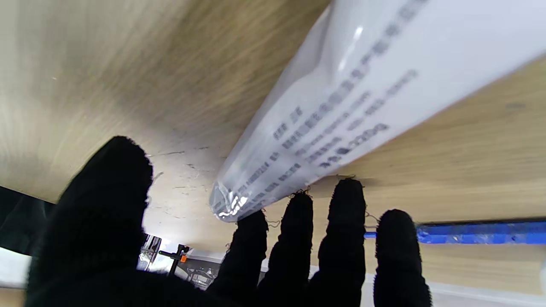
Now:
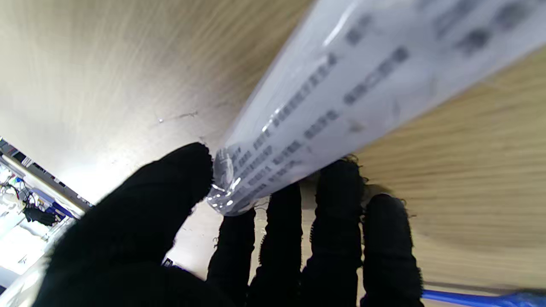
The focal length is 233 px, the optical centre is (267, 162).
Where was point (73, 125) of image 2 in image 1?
[53, 156]
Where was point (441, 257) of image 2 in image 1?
[371, 209]
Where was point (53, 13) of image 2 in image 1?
[35, 90]
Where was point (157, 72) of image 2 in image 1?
[146, 127]
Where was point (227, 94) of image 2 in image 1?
[208, 139]
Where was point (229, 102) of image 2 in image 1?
[211, 143]
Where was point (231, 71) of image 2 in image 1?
[211, 128]
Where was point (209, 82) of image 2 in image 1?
[193, 133]
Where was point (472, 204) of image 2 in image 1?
[378, 184]
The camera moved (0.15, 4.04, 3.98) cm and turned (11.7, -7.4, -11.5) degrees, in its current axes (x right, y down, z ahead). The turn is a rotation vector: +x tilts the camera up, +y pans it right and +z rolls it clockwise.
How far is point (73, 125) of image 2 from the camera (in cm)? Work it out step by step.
Same point in image 1: (53, 156)
Lens distortion: small
With the camera's turn undone = (53, 156) rotated by (-11.7, 7.4, 11.5) degrees = (103, 166)
Disparity in y = 166 - 125 = 41 px
Pixels from centre = 166 - 162 = 4 px
Depth = (focal length * move down - pixels from centre * move ahead) / disparity = (233 * 4.04 - 4 * 3.98) / 41 = (941.32 - 15.92) / 41 = 925.4 / 41 = 22.6 cm
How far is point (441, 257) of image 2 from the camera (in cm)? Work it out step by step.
Same point in image 1: (371, 209)
Lens distortion: small
With the camera's turn undone = (371, 209) rotated by (-11.7, 7.4, 11.5) degrees = (401, 294)
Disparity in x = 401 - 441 = -40 px
Pixels from centre = 401 - 267 = 134 px
Depth = (focal length * move right - pixels from centre * move ahead) / disparity = (233 * 0.15 - 134 * 3.98) / (-40) = (34.95 - 533.32) / (-40) = -498.37 / (-40) = 12.5 cm
